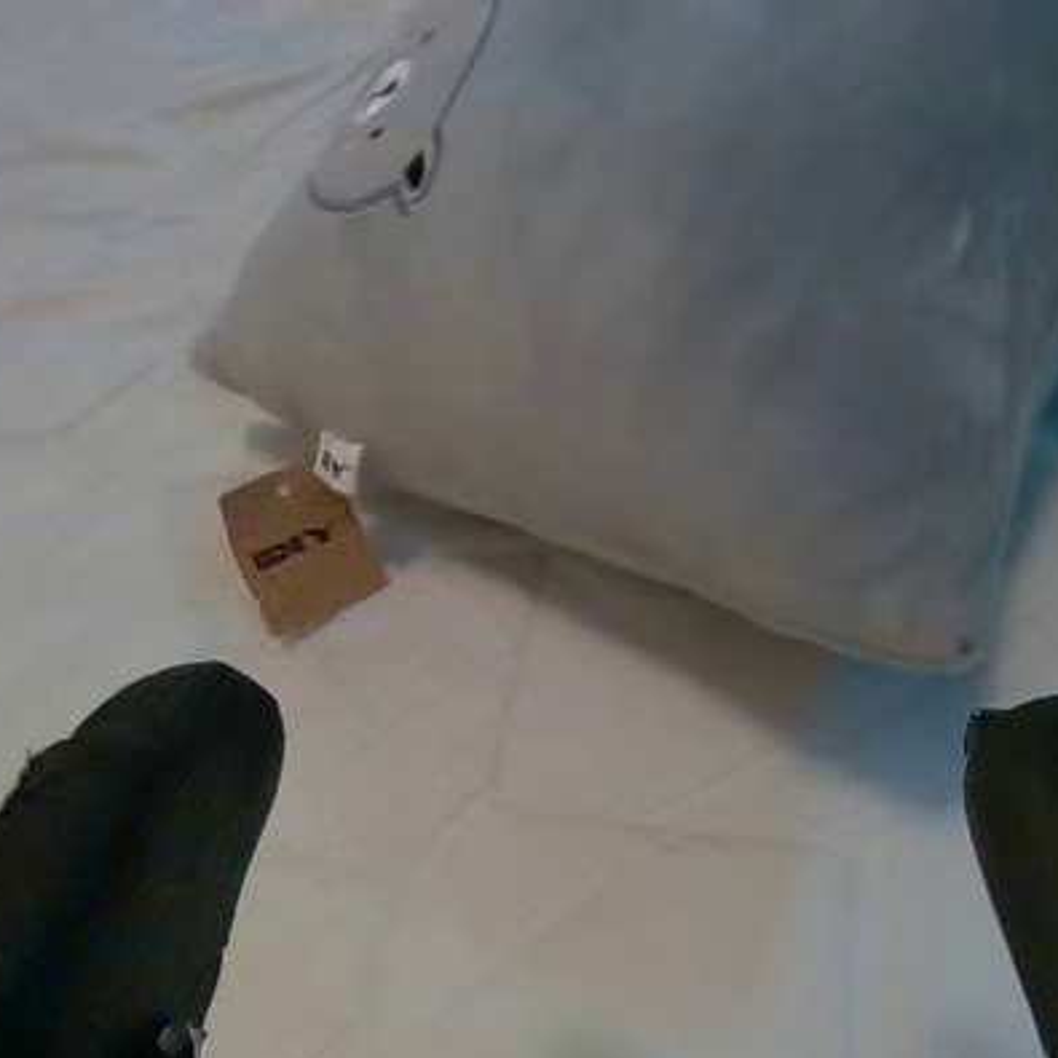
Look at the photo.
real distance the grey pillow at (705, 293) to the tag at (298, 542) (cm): 15.3
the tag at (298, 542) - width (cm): 3.8
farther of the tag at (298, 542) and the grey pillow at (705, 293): tag
